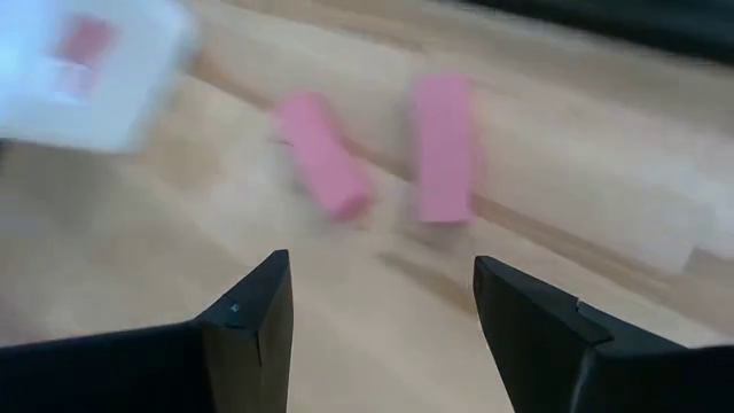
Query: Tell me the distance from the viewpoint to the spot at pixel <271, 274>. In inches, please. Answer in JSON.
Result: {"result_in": 3.5}
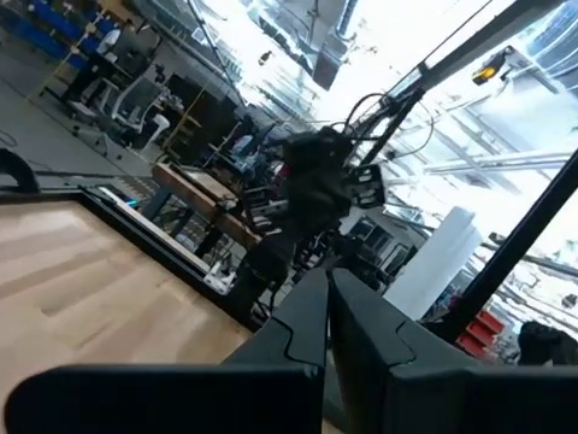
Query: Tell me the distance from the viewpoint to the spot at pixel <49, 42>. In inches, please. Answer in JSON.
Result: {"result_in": 180.9}
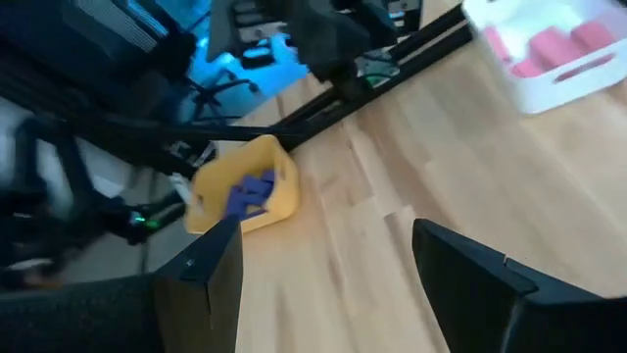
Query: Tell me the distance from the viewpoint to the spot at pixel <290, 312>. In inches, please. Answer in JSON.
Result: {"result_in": 18.6}
